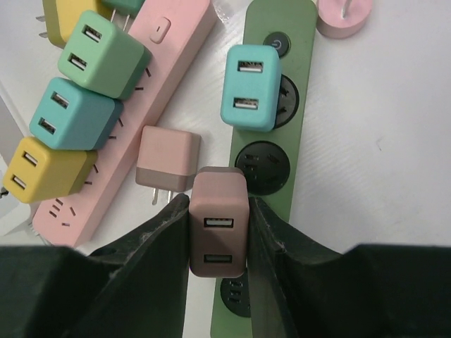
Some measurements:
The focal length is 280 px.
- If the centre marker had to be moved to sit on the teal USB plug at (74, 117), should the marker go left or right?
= left
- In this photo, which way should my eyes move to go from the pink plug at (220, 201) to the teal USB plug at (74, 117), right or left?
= left
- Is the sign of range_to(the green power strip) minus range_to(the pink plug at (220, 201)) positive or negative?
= positive
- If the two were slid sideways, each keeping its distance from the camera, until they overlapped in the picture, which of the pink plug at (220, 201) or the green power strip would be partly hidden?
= the green power strip
